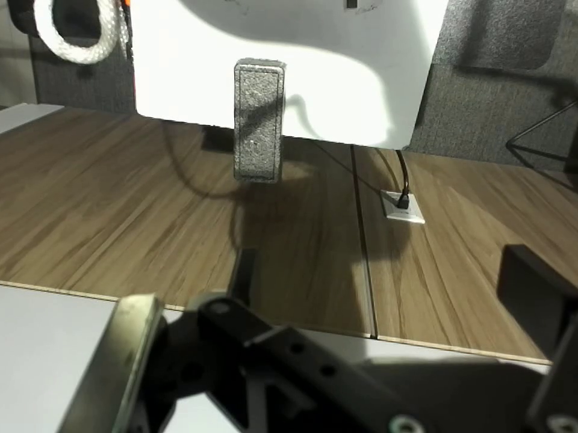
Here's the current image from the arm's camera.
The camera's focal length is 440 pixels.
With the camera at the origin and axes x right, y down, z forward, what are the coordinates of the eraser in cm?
(-4.2, -9.1, 43.5)

